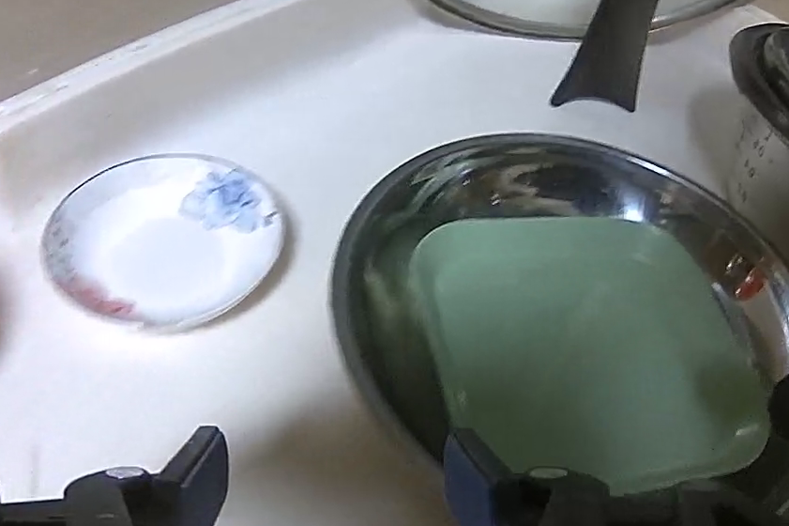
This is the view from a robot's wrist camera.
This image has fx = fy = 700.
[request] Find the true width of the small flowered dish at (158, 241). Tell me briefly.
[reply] Best guess: 10.3 cm.
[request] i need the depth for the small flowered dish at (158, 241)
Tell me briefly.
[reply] Somewhere near 30.7 cm.
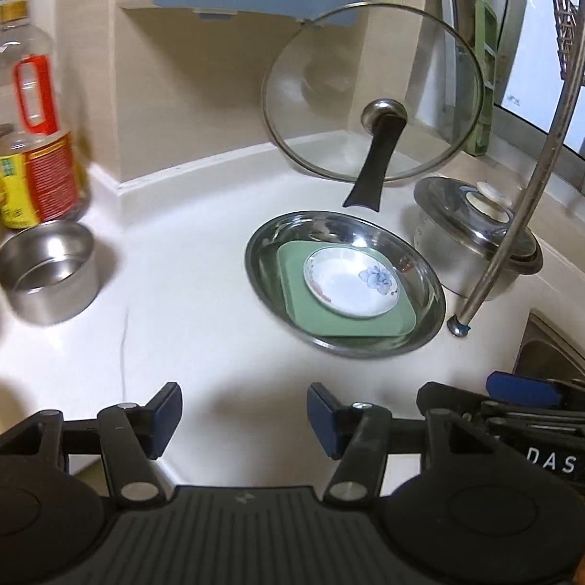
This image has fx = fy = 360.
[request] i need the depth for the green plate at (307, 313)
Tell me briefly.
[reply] Somewhere near 33.3 cm.
